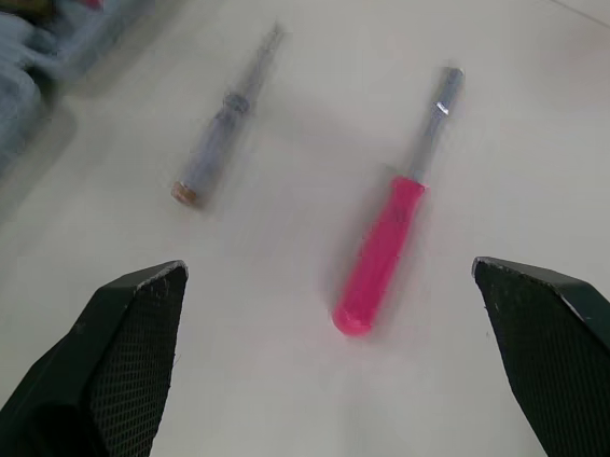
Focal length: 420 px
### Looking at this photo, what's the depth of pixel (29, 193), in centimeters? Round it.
20 centimeters.

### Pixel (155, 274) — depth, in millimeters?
85 millimeters.

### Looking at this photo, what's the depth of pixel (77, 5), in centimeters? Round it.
23 centimeters.

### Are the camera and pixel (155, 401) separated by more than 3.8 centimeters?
Yep.

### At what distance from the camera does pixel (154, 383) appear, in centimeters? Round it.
8 centimeters.

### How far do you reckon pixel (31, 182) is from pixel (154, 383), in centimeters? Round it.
18 centimeters.

